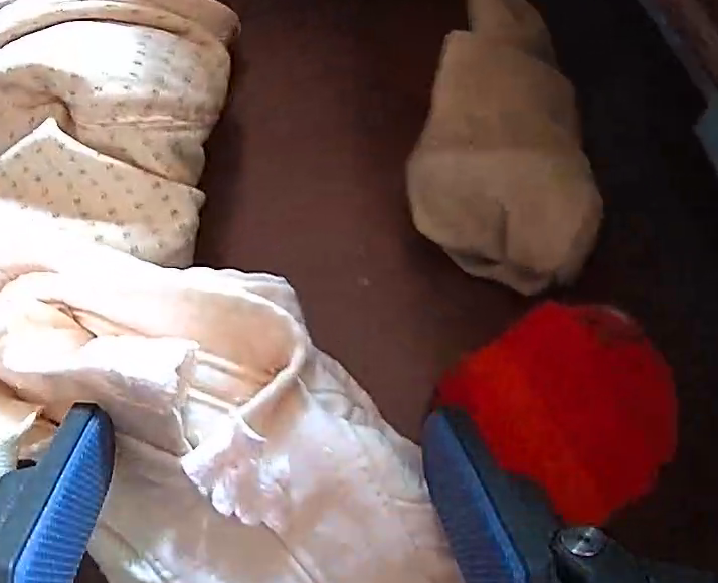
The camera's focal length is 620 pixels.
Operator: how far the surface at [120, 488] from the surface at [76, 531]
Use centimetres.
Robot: approximately 2.2 cm
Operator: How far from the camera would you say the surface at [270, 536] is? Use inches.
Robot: approximately 4.3 in
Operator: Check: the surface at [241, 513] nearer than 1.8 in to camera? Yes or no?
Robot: no
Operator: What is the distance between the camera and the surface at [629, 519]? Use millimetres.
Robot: approximately 139 mm
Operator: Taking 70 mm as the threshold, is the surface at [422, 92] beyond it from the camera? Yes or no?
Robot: yes
